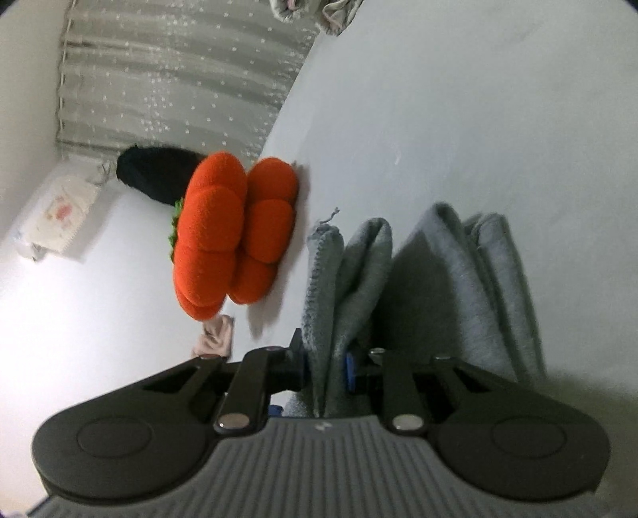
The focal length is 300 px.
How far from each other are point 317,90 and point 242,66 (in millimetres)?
1599

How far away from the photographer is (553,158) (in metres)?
0.128

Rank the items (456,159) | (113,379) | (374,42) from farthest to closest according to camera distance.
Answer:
(113,379) > (374,42) > (456,159)

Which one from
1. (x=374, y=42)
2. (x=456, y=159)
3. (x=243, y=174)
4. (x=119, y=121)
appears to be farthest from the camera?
(x=119, y=121)

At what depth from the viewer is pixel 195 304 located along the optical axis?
54.9cm

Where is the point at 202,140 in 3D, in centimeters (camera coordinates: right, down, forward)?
(-100.0, -103.9, 221.2)

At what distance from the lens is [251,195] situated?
597mm

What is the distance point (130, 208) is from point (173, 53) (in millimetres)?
1318

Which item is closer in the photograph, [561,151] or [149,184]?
[561,151]

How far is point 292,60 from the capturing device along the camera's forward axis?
72.21 inches

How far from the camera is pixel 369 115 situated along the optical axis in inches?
14.85

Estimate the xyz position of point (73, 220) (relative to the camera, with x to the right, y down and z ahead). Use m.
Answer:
(-1.882, -0.323, 1.664)

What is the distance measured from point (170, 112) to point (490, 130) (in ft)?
8.247

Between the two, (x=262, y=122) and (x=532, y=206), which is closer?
(x=532, y=206)

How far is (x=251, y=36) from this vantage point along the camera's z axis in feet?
5.428

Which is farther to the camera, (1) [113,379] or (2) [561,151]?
(1) [113,379]

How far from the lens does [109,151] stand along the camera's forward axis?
6.697 feet

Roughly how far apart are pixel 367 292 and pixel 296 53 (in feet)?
7.515

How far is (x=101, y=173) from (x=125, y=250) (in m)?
0.845

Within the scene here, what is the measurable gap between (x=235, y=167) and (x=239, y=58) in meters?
1.854

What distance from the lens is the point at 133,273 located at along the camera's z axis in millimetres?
1859

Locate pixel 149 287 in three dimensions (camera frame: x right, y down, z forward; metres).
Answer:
(-1.233, 0.174, 1.879)

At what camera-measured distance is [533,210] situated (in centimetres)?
14.0
